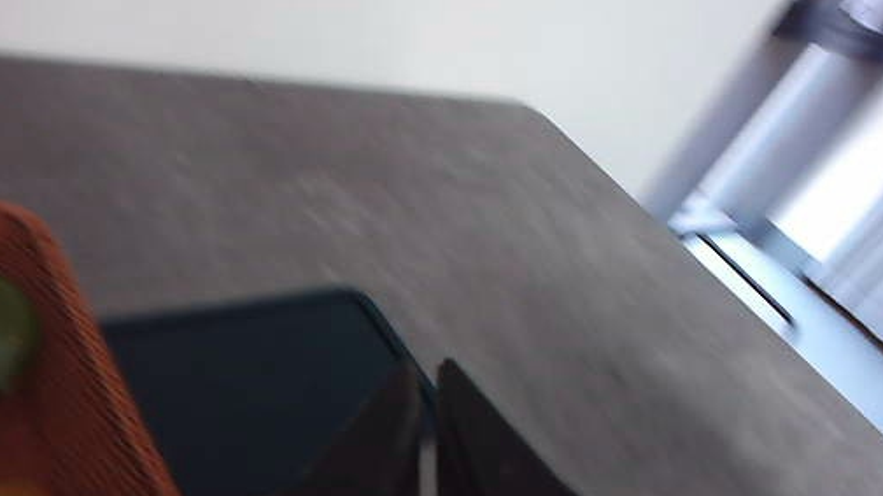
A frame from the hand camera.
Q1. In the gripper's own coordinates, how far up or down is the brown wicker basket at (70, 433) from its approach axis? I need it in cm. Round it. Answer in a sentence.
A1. The gripper's vertical error to the brown wicker basket at (70, 433), expressed in its own frame, is 21 cm down.

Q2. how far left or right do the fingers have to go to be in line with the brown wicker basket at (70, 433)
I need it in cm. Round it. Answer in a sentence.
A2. Seen from the wrist camera, the brown wicker basket at (70, 433) is offset from the fingertips by 20 cm left.

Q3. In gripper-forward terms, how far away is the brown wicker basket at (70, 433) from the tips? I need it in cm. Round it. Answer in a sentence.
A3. The fingertips would draw level with the brown wicker basket at (70, 433) after a forward move of 27 cm.

